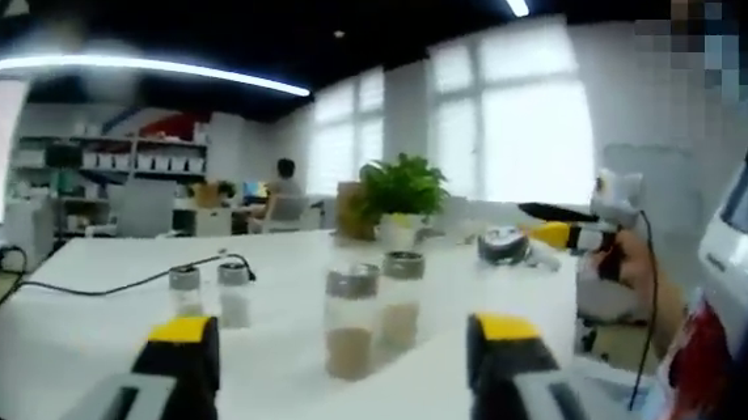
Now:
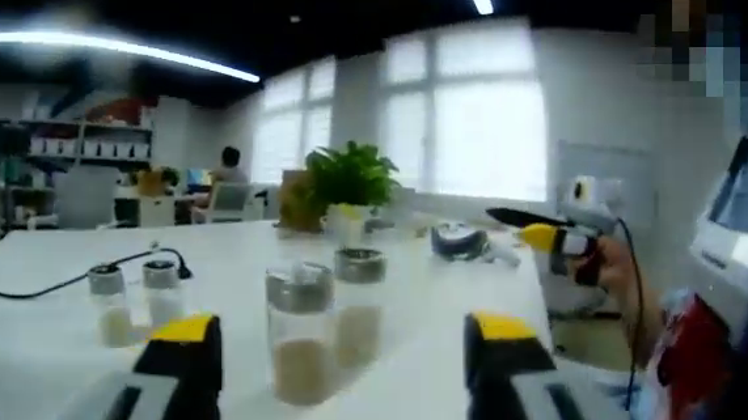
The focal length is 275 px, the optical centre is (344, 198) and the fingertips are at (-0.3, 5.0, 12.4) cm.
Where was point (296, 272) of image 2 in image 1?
[353, 269]
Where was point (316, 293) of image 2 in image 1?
[366, 288]
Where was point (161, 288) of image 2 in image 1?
[234, 286]
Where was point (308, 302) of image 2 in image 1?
[359, 296]
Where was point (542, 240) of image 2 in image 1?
[557, 237]
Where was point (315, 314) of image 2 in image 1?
[365, 302]
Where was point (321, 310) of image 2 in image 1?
[370, 299]
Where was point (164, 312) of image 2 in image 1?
[234, 305]
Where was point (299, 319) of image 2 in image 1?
[351, 311]
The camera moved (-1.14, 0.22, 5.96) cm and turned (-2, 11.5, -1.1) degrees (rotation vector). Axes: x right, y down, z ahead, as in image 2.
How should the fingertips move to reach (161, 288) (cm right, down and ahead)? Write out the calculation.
Same point in image 1: (234, 286)
Lens distortion: too large to triangulate
Depth by eye ≈ 25.2 cm
Right of the camera ≈ -21.0 cm
Down from the camera ≈ 10.3 cm
From the fingertips = (right, down, depth) - fingertips = (-21.0, 10.3, 25.2) - (-0.3, 5.0, 12.4) = (-20.7, 5.3, 12.8) cm
If I closed now, would that point be between the fingertips? no
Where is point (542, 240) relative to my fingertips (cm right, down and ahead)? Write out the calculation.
Same point in image 1: (557, 237)
Lens distortion: too large to triangulate
Depth by eye ≈ 23.5 cm
Right of the camera ≈ 21.2 cm
Down from the camera ≈ 4.4 cm
From the fingertips = (right, down, depth) - fingertips = (21.2, 4.4, 23.5) - (-0.3, 5.0, 12.4) = (21.5, -0.6, 11.1) cm
If I closed now, would that point be between the fingertips? no
